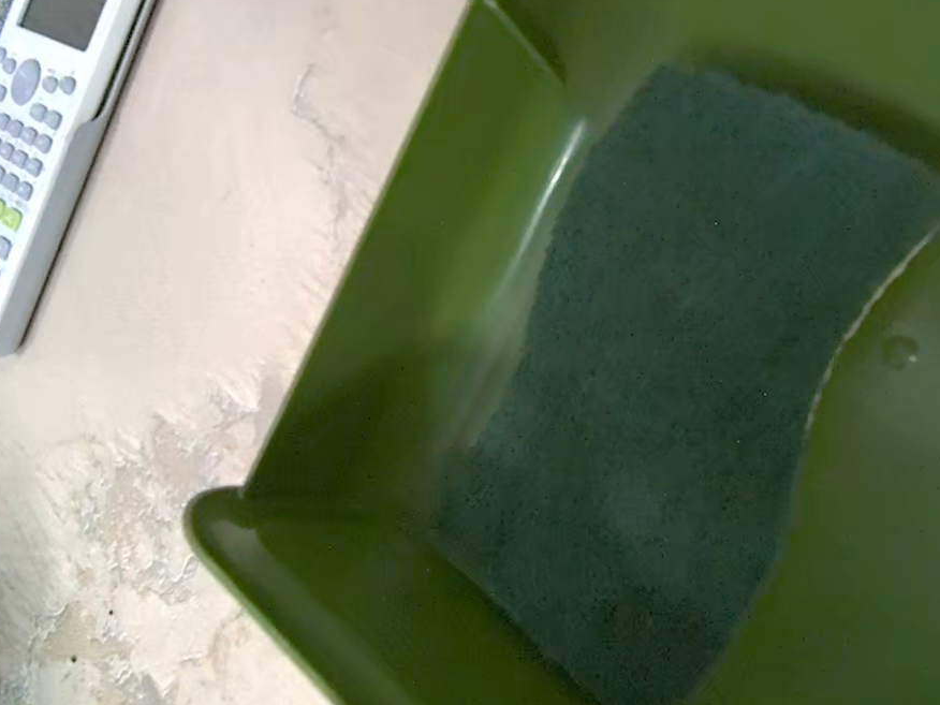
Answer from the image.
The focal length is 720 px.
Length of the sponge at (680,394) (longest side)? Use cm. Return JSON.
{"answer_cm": 12.4}
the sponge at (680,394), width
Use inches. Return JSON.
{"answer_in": 2.7}
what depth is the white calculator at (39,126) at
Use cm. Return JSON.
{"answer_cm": 28.7}
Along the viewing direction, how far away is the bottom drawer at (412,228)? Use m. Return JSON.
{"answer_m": 0.167}
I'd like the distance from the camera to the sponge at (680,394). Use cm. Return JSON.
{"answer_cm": 15.7}
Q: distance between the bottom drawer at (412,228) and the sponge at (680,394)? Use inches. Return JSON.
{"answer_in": 2.8}
